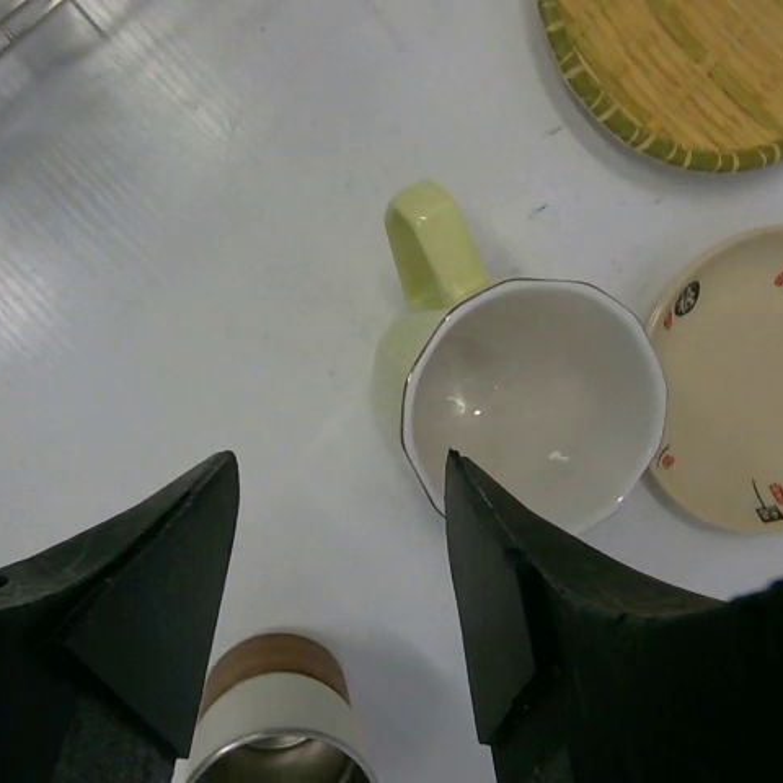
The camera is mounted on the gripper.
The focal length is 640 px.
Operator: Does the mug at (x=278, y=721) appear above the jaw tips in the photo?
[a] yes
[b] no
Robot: b
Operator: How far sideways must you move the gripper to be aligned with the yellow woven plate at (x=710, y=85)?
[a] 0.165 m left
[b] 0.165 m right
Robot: b
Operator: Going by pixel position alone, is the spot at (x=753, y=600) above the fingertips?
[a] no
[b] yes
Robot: a
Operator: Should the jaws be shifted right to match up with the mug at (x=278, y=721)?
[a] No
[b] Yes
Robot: a
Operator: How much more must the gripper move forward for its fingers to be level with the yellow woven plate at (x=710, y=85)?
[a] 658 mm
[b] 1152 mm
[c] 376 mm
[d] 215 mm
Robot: d
